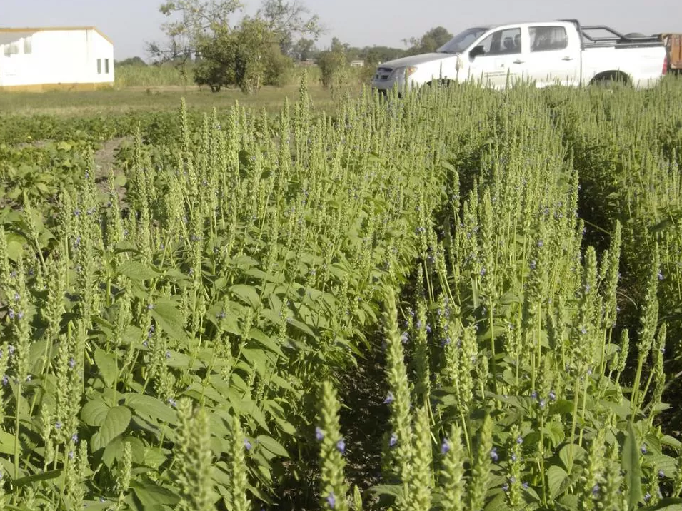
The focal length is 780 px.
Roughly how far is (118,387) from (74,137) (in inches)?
375

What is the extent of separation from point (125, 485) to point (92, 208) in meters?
1.49

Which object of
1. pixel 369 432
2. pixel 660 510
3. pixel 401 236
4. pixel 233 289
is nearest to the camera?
pixel 660 510

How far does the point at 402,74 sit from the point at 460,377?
488 inches

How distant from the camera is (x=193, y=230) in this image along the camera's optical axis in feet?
12.1

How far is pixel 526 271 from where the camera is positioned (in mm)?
3639

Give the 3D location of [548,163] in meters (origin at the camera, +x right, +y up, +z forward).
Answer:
(1.65, 0.74, 6.22)

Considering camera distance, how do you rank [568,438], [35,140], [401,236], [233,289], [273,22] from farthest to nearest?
[273,22]
[35,140]
[401,236]
[233,289]
[568,438]

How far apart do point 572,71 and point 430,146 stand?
8938 mm

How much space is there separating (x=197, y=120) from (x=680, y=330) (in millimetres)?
9647

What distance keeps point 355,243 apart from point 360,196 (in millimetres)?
416

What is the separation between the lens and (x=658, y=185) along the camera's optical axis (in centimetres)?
561

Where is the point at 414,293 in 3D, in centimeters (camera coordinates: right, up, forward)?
(54, -28, 572)

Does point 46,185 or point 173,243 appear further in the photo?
point 46,185

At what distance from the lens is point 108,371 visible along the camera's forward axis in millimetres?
2442

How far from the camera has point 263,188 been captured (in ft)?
12.7

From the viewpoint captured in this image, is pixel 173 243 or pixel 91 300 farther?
pixel 173 243

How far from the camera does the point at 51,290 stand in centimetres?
195

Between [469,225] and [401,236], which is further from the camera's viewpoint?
[401,236]

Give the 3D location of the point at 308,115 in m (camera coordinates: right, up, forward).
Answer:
(-0.20, 0.88, 4.92)

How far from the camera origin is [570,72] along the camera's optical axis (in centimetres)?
1525

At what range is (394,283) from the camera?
4767mm

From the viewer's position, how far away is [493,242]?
3664 mm
